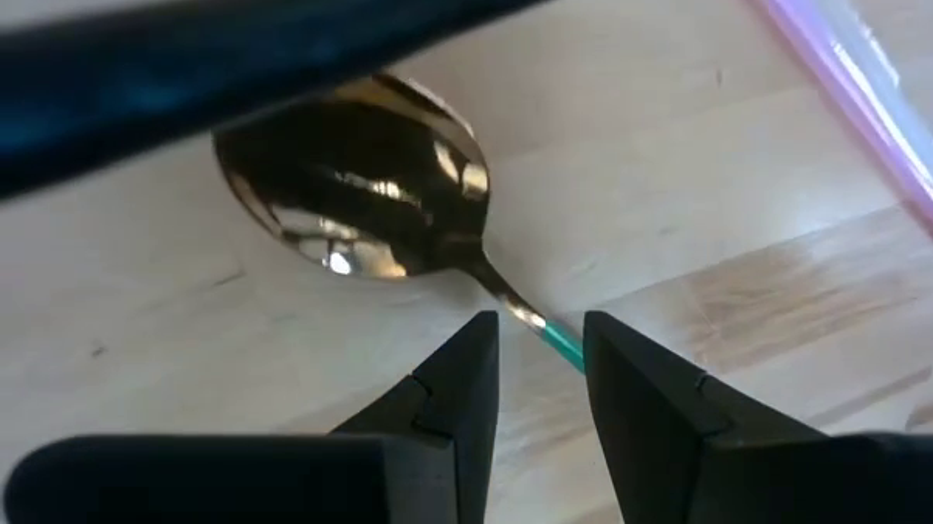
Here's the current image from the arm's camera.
left or right from the gripper to the spoon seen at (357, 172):
left
gripper tip distance to the teal handle seen at (555, 337):
2.1 cm
gripper line to the spoon, vertical (wrist cam):
up: 3.7 cm
depth at the spoon:
9.1 cm
